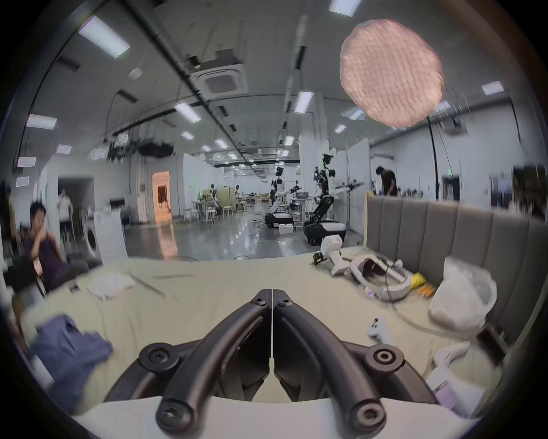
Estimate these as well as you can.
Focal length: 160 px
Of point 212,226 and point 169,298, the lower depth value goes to point 169,298.
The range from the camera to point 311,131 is 18 ft.
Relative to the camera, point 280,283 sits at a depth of 2 ft.
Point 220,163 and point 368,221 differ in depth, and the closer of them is point 368,221.
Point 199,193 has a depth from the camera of 23 ft.
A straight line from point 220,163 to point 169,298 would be 24 ft long.
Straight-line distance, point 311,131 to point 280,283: 20 ft.
